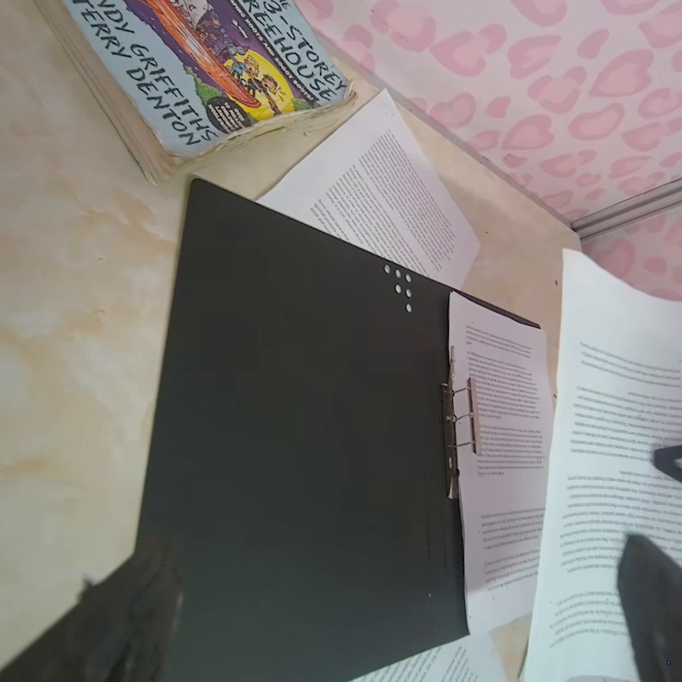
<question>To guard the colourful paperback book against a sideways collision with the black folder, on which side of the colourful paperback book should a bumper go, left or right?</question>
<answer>Right.</answer>
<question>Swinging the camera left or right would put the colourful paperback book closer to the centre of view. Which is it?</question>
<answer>Left.</answer>
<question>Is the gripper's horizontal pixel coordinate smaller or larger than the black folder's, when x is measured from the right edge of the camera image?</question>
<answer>Smaller.</answer>
